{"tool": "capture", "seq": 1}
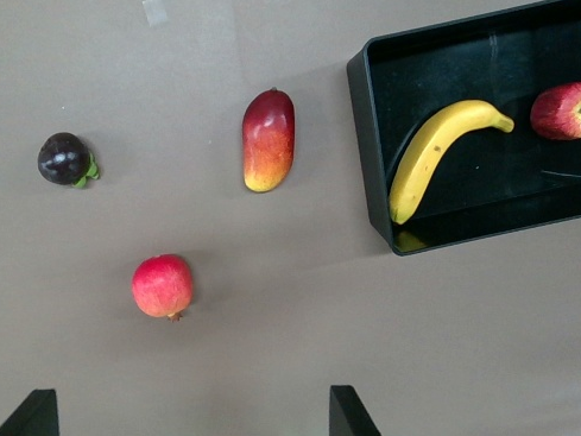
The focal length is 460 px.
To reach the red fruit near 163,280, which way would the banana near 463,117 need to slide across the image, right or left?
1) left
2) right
1) left
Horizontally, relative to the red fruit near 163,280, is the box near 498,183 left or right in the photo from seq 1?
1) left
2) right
2) right
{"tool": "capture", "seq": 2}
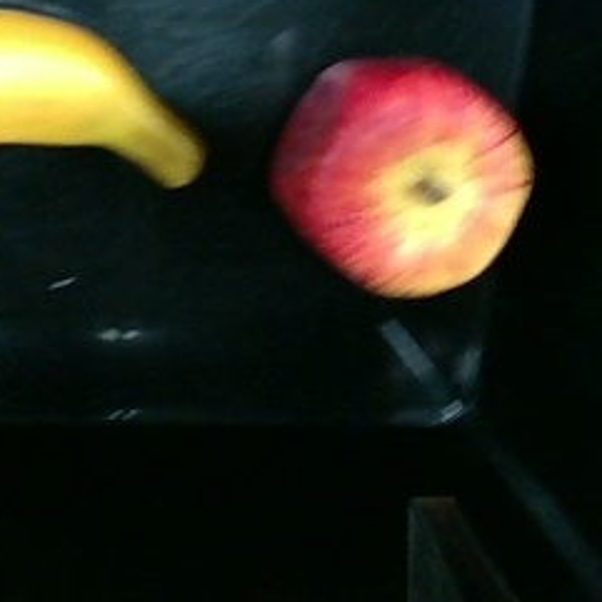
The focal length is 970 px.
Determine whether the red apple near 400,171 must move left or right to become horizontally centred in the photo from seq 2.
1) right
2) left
2) left
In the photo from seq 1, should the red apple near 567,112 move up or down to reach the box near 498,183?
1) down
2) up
1) down
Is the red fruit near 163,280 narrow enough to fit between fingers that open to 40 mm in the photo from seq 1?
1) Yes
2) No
2) No
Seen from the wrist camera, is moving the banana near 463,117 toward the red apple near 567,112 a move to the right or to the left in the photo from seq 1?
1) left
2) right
2) right
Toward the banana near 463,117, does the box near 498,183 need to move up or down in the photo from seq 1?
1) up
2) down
1) up
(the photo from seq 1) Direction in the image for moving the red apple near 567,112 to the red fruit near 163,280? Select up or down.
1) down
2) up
1) down
